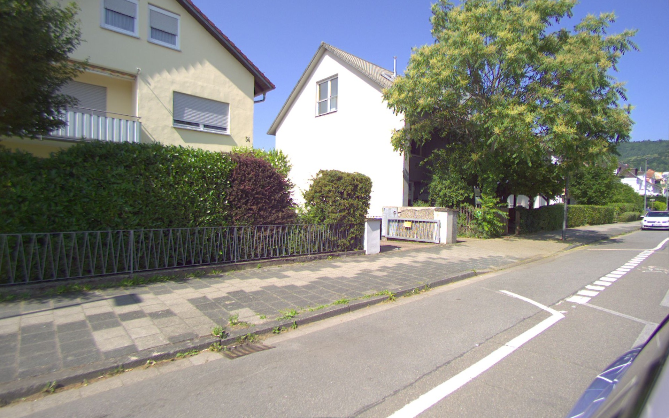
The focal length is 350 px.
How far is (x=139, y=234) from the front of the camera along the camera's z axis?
20.4 ft

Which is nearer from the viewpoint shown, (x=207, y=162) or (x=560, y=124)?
(x=207, y=162)

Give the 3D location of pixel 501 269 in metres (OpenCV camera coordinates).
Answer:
(4.28, 1.54, 8.65)

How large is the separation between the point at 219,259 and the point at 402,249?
558 centimetres

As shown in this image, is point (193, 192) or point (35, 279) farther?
point (193, 192)

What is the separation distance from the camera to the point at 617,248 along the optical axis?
12.4m

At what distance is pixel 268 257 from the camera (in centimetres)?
804

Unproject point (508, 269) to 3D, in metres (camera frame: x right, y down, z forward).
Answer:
(4.41, 1.54, 8.54)

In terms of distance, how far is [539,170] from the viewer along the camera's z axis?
14920mm

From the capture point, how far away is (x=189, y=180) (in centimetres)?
689

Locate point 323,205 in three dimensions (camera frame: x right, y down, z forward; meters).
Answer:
(-0.16, 0.01, 9.04)

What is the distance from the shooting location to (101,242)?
595 centimetres

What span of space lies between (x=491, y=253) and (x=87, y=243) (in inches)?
412

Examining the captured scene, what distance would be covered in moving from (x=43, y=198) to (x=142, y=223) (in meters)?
1.46

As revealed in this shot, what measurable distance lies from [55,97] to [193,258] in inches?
151

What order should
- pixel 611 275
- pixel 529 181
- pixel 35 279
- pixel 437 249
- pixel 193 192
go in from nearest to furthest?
1. pixel 35 279
2. pixel 193 192
3. pixel 611 275
4. pixel 437 249
5. pixel 529 181

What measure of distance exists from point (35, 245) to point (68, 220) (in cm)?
58

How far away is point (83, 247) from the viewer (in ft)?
18.9

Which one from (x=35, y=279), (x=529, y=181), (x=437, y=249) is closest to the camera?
(x=35, y=279)

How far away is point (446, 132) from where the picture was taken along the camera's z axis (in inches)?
758

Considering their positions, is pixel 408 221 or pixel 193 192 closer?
pixel 193 192

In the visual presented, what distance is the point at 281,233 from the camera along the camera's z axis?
836 cm

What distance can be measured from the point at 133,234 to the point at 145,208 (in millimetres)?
500
